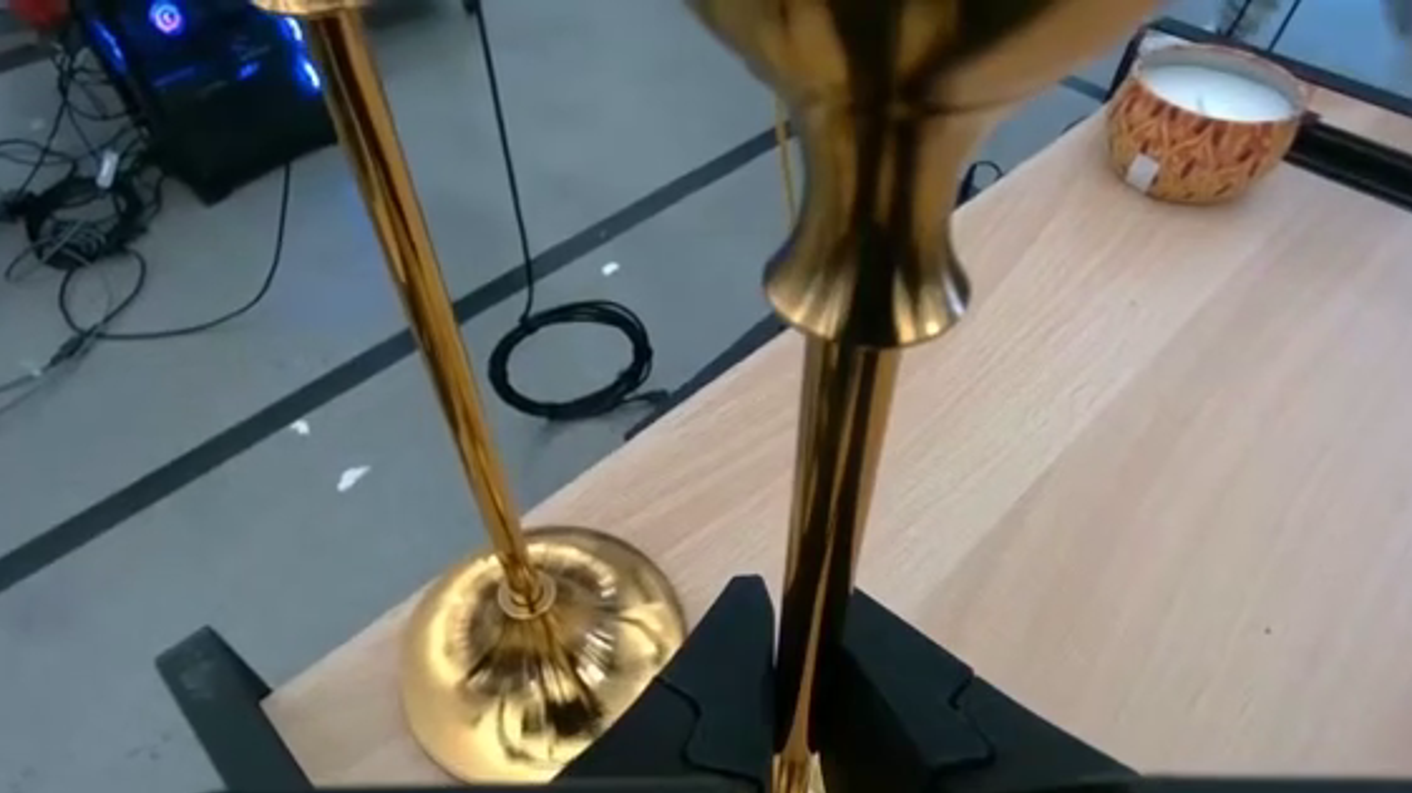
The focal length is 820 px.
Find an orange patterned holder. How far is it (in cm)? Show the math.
Location: (1206, 124)
Endpoints: (1122, 86), (1277, 163)
Apparent span = √((1277 - 1122)² + (163 - 86)²) = 173 px
Physical span ≈ 6.0 cm
Depth = focal length × physical span / apparent span = 820 × 6.0 / 173 = 28.4 cm
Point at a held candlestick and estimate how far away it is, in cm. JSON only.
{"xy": [859, 227], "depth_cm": 4.9}
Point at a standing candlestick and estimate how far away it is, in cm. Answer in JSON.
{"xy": [519, 640], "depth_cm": 17.6}
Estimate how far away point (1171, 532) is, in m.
0.212
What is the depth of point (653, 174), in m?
2.042
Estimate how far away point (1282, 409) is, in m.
0.239
